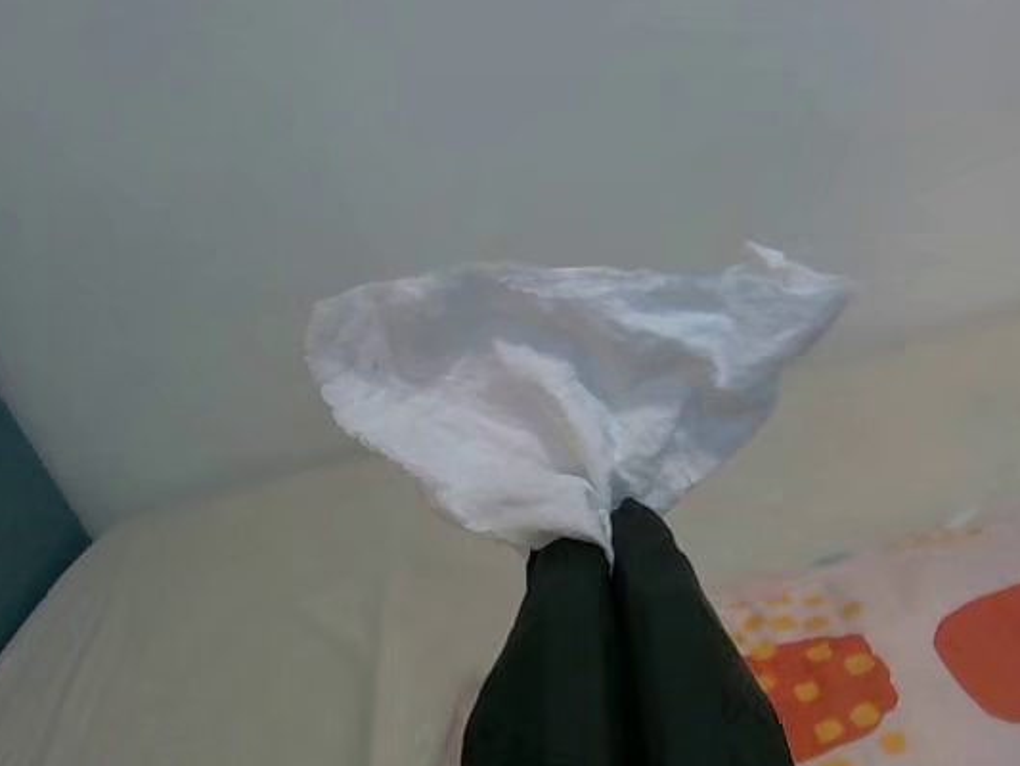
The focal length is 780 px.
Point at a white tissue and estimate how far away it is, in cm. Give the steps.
Pixel: (544, 395)
Edge pixels: (343, 425), (775, 393)
Apparent size = √((775 - 343)² + (425 - 393)²) = 433 px
Physical size ≈ 6.6 cm
Depth = focal length · physical size / apparent size = 780 · 6.6 / 433 = 11.9 cm
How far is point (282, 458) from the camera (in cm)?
88.4
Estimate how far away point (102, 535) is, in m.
0.914
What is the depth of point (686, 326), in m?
0.117
